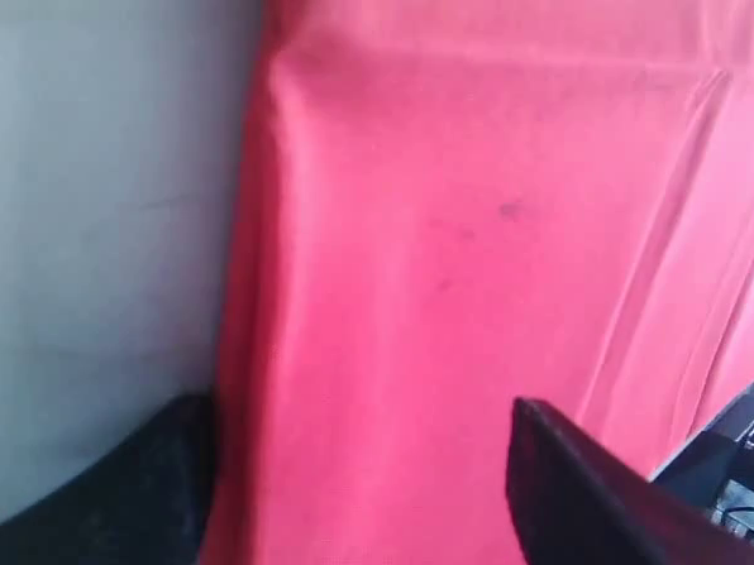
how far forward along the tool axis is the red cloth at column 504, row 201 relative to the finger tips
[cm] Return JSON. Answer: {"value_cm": 6.6}
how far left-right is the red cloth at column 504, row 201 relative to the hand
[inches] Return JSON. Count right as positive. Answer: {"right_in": 1.5}
